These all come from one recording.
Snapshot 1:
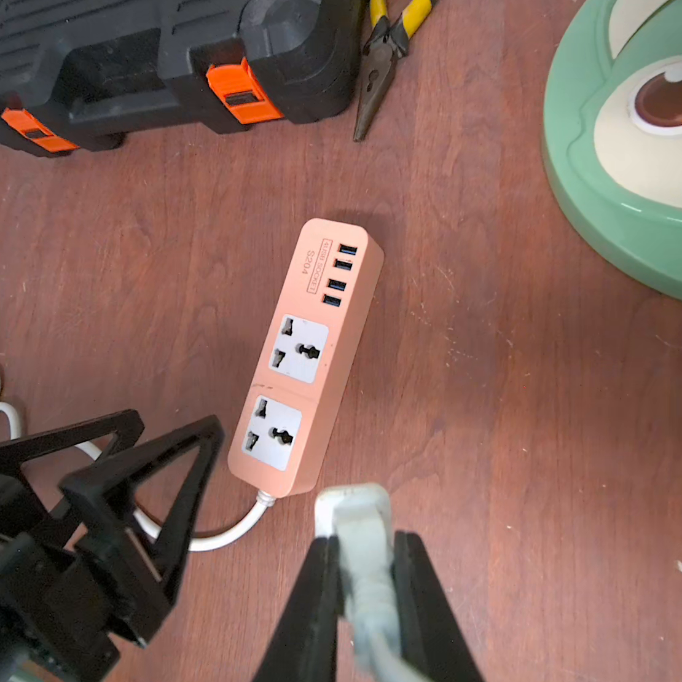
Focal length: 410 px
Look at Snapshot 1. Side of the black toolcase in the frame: left.
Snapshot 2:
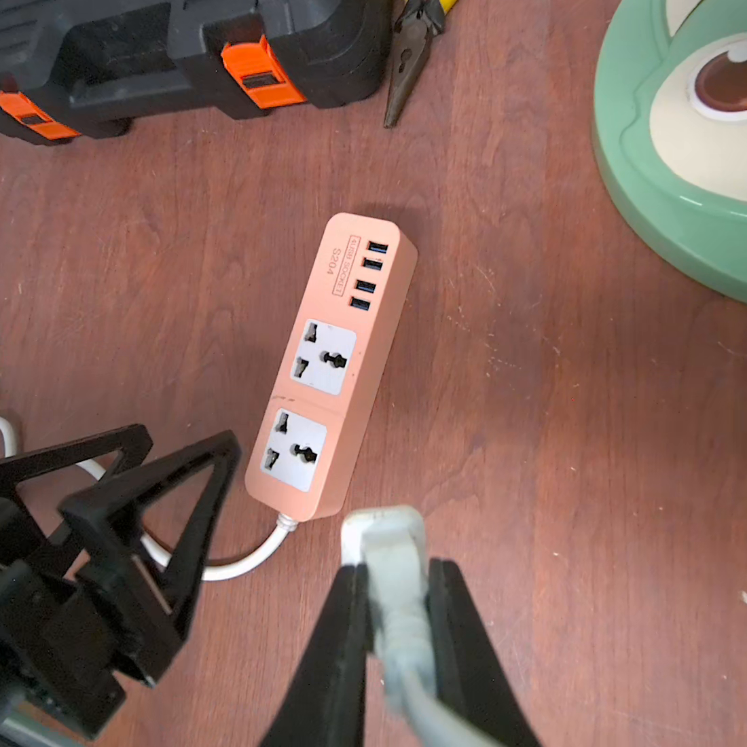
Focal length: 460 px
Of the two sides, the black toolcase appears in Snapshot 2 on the left.
